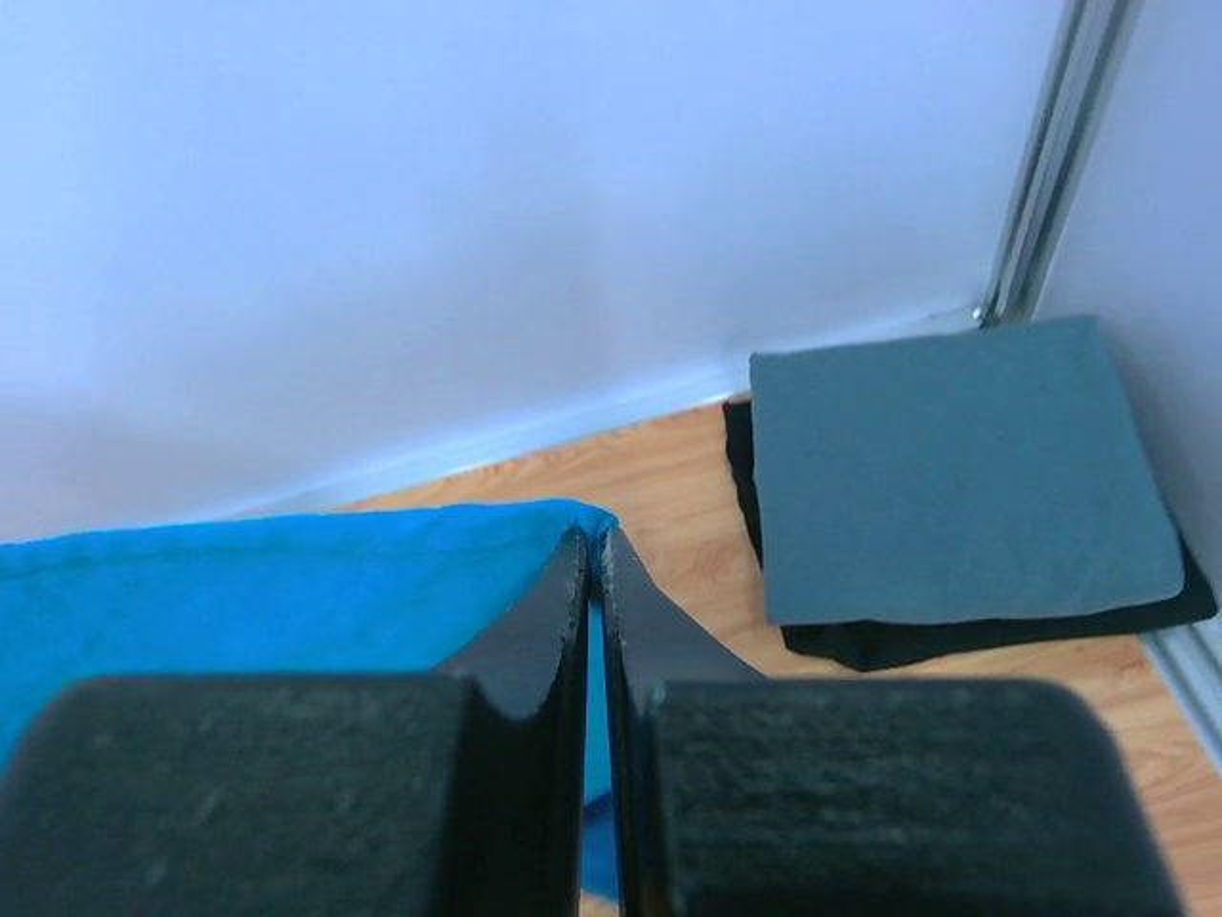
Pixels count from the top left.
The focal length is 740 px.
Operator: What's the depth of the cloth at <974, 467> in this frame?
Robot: 17.9 inches.
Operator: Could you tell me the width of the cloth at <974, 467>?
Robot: 8.9 inches.
